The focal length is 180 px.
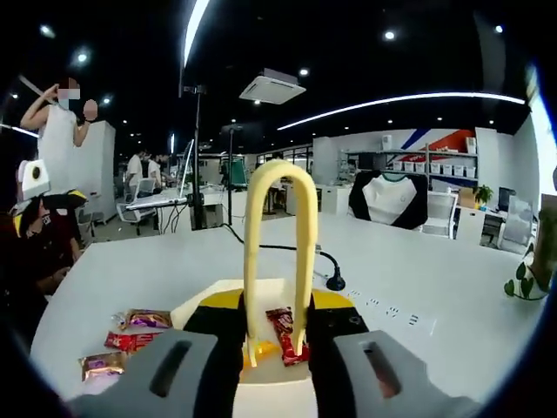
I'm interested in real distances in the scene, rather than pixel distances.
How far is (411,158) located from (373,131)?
4.573ft

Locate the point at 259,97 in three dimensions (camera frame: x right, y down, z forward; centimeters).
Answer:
(-31.5, -211.6, 306.0)

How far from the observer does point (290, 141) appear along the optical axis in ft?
18.448

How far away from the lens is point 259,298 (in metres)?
0.280

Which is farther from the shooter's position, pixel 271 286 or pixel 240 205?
pixel 240 205

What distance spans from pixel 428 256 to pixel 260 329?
50.4 centimetres

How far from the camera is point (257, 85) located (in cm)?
257.8

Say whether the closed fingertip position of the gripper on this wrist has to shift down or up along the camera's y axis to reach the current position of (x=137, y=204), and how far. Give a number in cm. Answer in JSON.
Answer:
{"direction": "up", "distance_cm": 7.1}

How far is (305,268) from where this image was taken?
7.6 cm

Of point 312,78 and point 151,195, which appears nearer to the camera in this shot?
point 151,195

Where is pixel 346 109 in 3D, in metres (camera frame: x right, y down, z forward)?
(1.534, -2.146, 3.353)

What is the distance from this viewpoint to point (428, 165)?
310.8 cm

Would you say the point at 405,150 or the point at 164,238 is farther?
the point at 405,150

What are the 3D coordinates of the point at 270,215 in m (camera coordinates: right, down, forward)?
(-0.141, 0.176, 4.348)

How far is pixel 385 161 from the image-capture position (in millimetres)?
3249

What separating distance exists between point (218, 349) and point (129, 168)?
157.80 inches

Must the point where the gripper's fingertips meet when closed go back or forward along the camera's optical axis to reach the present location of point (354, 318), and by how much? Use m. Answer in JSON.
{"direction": "back", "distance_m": 0.058}

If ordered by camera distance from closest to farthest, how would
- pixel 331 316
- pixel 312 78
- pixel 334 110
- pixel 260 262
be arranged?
pixel 331 316, pixel 260 262, pixel 312 78, pixel 334 110

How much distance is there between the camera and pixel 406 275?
317 mm

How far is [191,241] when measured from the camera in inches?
21.43

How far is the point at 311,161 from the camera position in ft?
18.738

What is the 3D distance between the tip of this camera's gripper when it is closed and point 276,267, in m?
0.287

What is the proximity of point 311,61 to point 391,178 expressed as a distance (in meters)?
2.602

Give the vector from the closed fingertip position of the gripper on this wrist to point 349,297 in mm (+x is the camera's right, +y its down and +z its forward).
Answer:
(118, 103, 151)

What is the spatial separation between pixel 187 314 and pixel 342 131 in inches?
238.94

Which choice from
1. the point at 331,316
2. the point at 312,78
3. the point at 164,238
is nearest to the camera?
the point at 331,316

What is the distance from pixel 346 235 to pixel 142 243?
2.361 ft
